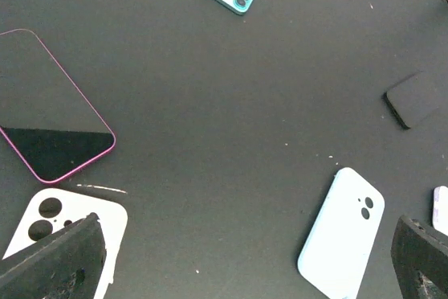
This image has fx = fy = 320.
| the light blue case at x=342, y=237 gripper-relative location | right: 10.9 centimeters, down: 20.5 centimeters, forward: 20.7 centimeters |
| fingertip-to-pink-rimmed phone distance | 26.3 centimeters |
